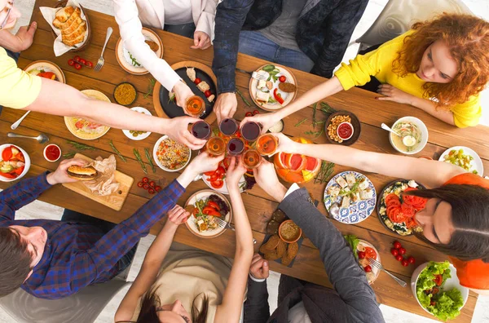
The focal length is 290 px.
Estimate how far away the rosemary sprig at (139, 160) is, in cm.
160.0
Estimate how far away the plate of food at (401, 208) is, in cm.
156.0
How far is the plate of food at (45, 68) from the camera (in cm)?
160.2
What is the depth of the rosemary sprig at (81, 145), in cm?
160.1
